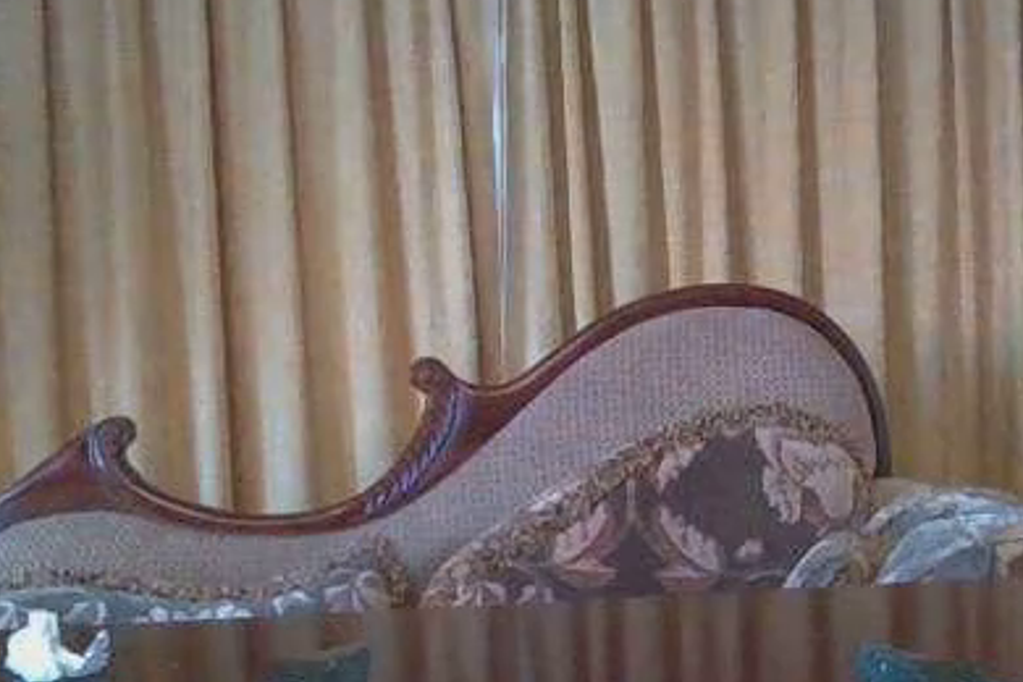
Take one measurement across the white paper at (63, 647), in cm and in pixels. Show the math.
Real size ~ 5.3 cm
Edges: (6, 647), (108, 647)
Size in the image = 108 - 6 = 102 px
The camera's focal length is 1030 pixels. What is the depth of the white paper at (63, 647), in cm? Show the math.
Distance = focal length * real size / size in the image = 1030 * 5.3 / 102 = 53.5 cm
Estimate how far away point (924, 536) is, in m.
1.189
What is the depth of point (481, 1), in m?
2.286
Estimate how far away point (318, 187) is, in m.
2.293
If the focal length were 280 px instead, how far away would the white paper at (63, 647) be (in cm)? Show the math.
Distance = focal length * real size / size in the image = 280 * 5.3 / 102 = 14.5 cm
